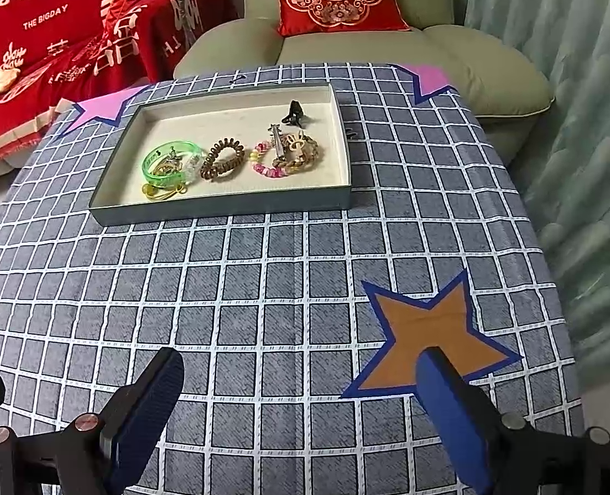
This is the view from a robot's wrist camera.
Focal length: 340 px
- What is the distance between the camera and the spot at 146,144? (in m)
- Approx. 0.433 metres.
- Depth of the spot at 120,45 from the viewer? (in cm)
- Approx. 76.3 centimetres.
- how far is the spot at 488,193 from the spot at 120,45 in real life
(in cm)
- Approx. 100.6 centimetres.
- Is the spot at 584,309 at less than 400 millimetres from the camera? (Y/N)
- N.
